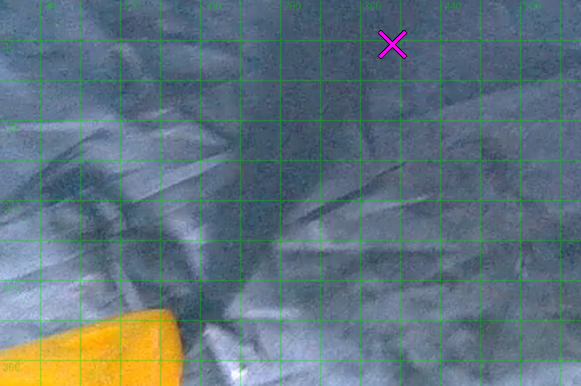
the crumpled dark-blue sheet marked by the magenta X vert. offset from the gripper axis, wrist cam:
up: 4.1 cm
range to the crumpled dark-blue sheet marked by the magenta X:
8.9 cm
